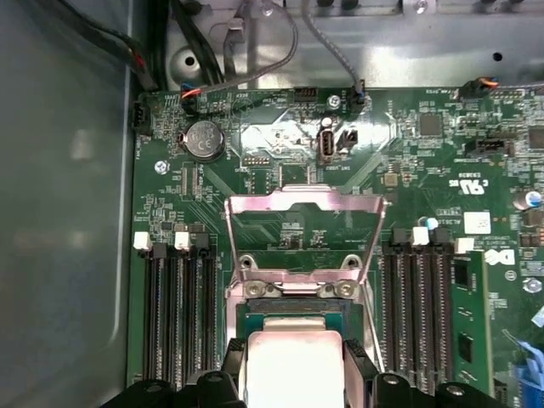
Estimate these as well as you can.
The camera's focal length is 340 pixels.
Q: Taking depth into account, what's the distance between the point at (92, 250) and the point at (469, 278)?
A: 6.7 inches
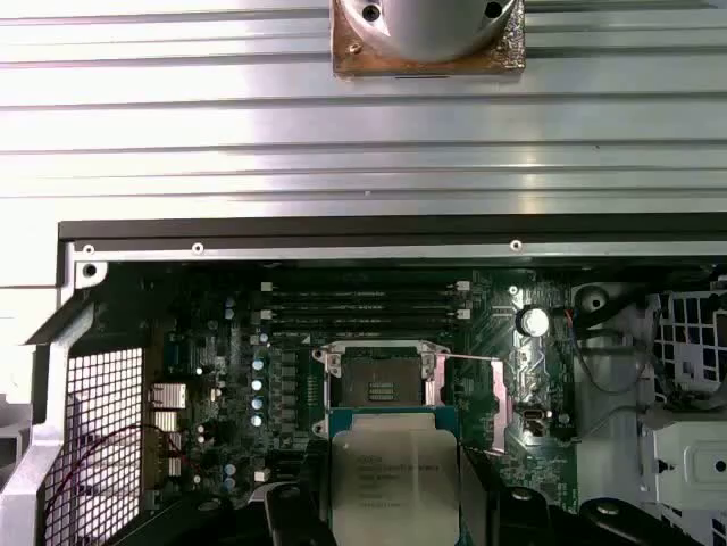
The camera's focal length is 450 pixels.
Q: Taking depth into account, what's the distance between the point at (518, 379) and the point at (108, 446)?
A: 10.9 inches
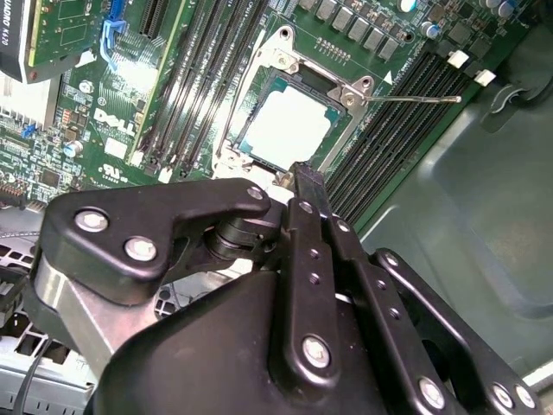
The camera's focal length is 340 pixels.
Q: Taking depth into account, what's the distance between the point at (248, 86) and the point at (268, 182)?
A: 2.6 inches
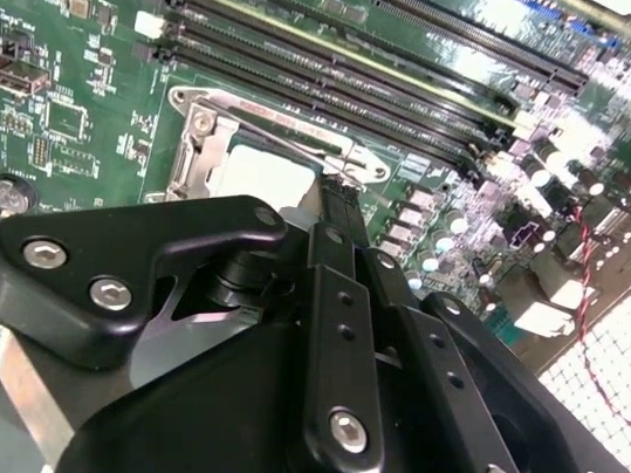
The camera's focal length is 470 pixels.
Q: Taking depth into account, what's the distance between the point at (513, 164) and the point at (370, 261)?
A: 4.7 inches
